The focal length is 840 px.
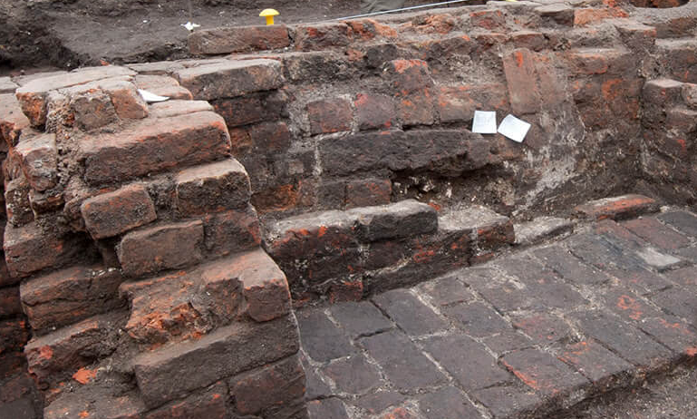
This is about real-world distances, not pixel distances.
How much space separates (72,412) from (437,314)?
4.10 ft

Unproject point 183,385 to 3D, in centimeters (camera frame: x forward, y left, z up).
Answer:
(196, 33, -36)

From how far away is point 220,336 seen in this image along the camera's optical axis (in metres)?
1.98

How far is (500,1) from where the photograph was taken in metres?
4.06

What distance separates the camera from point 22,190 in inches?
90.3

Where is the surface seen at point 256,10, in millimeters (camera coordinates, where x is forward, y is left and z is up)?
(5892, 606, 1367)

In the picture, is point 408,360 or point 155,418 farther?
point 408,360

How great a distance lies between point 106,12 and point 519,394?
161 inches

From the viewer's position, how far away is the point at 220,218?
210 cm

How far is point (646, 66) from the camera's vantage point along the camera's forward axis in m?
3.80

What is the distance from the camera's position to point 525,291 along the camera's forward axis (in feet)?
9.64

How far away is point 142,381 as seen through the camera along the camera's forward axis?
193 cm

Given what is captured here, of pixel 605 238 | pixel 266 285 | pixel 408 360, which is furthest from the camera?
pixel 605 238

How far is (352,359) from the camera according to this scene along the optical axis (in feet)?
8.75

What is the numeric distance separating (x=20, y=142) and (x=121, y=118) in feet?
0.89

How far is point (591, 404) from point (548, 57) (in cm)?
174

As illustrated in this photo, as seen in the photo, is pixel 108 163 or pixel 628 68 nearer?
pixel 108 163

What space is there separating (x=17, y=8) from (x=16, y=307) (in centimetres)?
291

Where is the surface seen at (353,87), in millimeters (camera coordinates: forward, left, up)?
(3338, -25, 479)

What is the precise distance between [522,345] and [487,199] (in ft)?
3.41

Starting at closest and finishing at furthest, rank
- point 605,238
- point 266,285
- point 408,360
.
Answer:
1. point 266,285
2. point 408,360
3. point 605,238

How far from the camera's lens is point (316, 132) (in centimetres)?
322

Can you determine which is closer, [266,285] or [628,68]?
[266,285]
